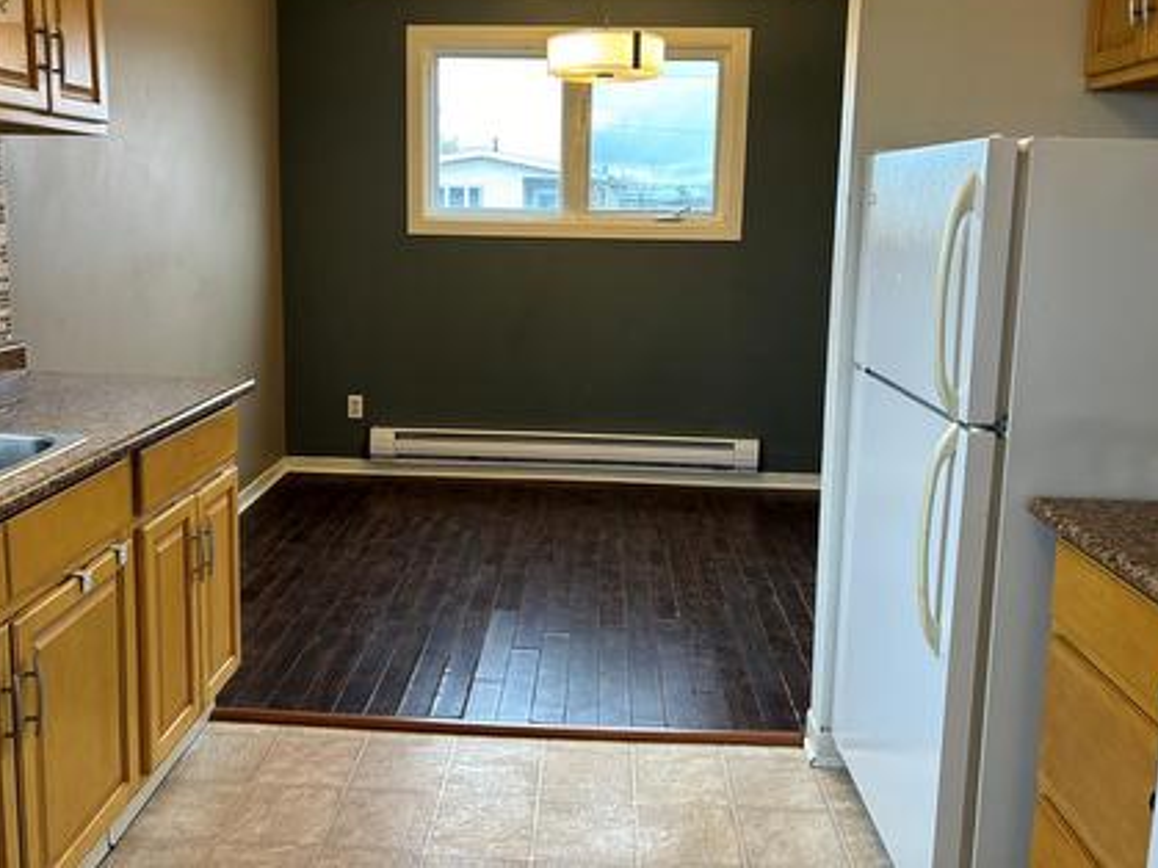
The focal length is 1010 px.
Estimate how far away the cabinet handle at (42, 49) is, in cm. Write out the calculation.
Edge pixels: (42, 26), (44, 71)
True span ≈ 9.4 cm
Span in the image = √((44 − 42)² + (71 − 26)²) = 45 px
Depth = focal length × true span ÷ span in the image = 1010 × 9.4 ÷ 45 = 211.0 cm
